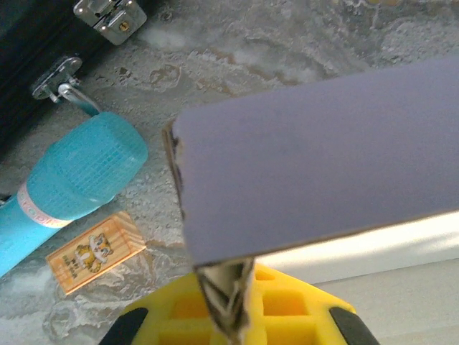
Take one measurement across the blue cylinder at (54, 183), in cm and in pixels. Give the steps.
Actual size ≈ 4.0 cm
Edge pixels: (38, 160), (79, 218)
Apparent size = sqrt((79 - 38)^2 + (218 - 160)^2) = 71 px
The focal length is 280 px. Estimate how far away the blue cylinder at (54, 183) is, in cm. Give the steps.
Depth = focal length * actual size / apparent size = 280 * 4.0 / 71 = 15.8 cm
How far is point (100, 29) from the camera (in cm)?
15.4
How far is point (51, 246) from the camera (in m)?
0.200
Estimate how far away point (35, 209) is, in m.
0.156
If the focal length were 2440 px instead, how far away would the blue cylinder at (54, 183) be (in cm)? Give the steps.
Depth = focal length * actual size / apparent size = 2440 * 4.0 / 71 = 137.5 cm
